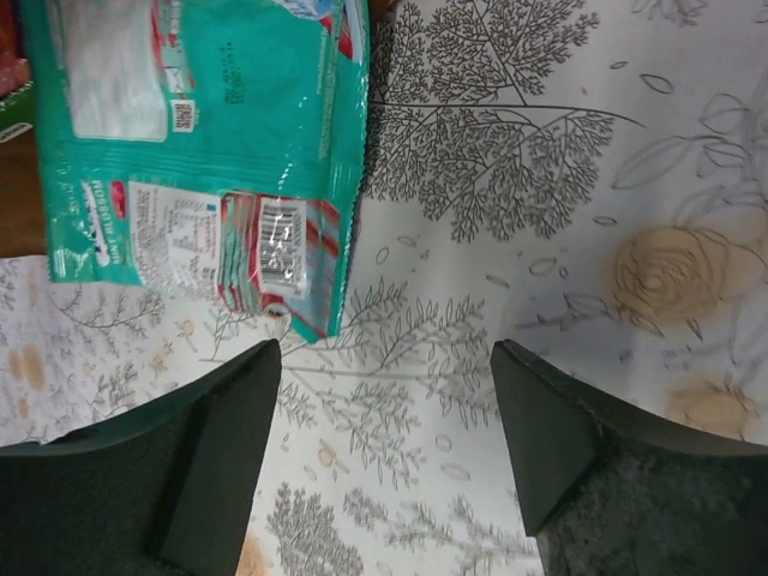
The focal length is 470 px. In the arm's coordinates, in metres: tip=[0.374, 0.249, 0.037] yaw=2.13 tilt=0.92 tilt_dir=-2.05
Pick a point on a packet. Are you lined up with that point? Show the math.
Packet: pixel (201, 125)
Going straight down, the gripper lands at: (428, 337)
Offset right in the image ≈ -0.077 m
Offset up in the image ≈ 0.079 m
Image right, in the arm's axes = (cos(yaw), sin(yaw)) = (cos(2.13), sin(2.13)) = (-0.531, 0.848)
Image up, in the arm's axes = (-sin(yaw), cos(yaw)) = (-0.848, -0.531)
Move = offset right × image right + offset up × image up = -0.077 × (-0.531, 0.848) + 0.079 × (-0.848, -0.531) = (-0.026, -0.107) m
New position = tip + move = (0.374, 0.249) + (-0.026, -0.107) = (0.348, 0.142) m
Distance to move = √((-0.026)² + (-0.107)²) = 0.110 m
Lined up (within 0.02 m)? 0.110 ≥ 0.02, so no
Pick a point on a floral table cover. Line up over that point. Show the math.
Floral table cover: pixel (564, 191)
Going straight down, the gripper lands at: (428, 337)
Offset right in the image ≈ 0.046 m
Offset up in the image ≈ 0.049 m
Image right, in the arm's axes = (cos(yaw), sin(yaw)) = (cos(2.13), sin(2.13)) = (-0.531, 0.848)
Image up, in the arm's axes = (-sin(yaw), cos(yaw)) = (-0.848, -0.531)
Move = offset right × image right + offset up × image up = 0.046 × (-0.531, 0.848) + 0.049 × (-0.848, -0.531) = (-0.066, 0.013) m
New position = tip + move = (0.374, 0.249) + (-0.066, 0.013) = (0.308, 0.262) m
Distance to move = √((-0.066)² + 0.013²) = 0.067 m
Lined up to begin with (within 0.02 m)? 0.067 ≥ 0.02, so no
